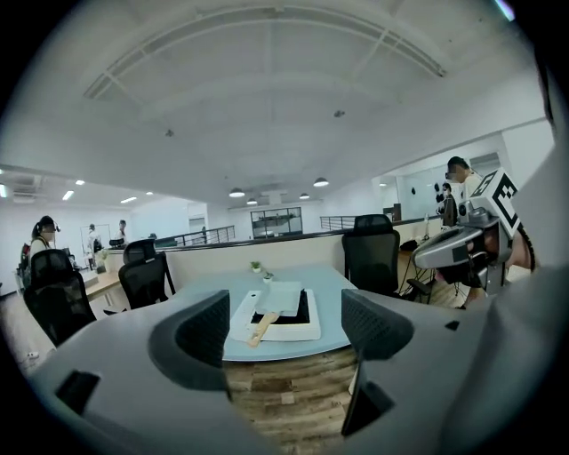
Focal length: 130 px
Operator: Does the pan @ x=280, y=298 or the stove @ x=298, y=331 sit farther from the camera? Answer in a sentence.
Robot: Looking at the pan @ x=280, y=298 and the stove @ x=298, y=331, the one further back is the pan.
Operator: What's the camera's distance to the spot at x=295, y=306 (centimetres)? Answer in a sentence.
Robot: Along the camera's viewing axis, the spot at x=295, y=306 is 46.4 centimetres out.
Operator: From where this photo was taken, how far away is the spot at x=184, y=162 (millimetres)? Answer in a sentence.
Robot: Along the camera's viewing axis, the spot at x=184, y=162 is 3038 millimetres out.
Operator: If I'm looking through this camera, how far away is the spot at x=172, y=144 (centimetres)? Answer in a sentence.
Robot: The depth of the spot at x=172, y=144 is 240.2 centimetres.
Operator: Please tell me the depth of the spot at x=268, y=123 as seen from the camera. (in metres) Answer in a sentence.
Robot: The spot at x=268, y=123 sits 2.822 metres from the camera.
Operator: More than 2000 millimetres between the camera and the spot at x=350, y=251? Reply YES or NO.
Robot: NO.
